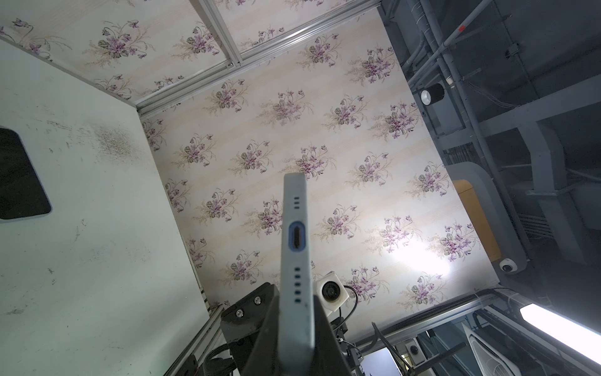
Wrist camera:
Report the point-to-point distance between pixel (166, 80) and pixel (258, 123). Measure in metres. Round it.
0.34
How far away from the viewer does pixel (377, 31) sit? Measure in metres. Round it.
0.78
Give me the depth of pixel (269, 321). Measure in metres. Round it.
0.08
Work out how far pixel (444, 211) is from pixel (129, 165). Measure in metres. Round it.
1.03
Pixel (122, 302) closer than pixel (166, 80)?
Yes
Determine the additional camera distance of pixel (444, 211) over pixel (129, 165). Measure in metres. Round it.
0.16
Could you check if pixel (258, 123) is closer to the camera than 2 m?
Yes
what is distance between pixel (122, 302) and pixel (269, 321)
Measure in metres. Round it.
0.53
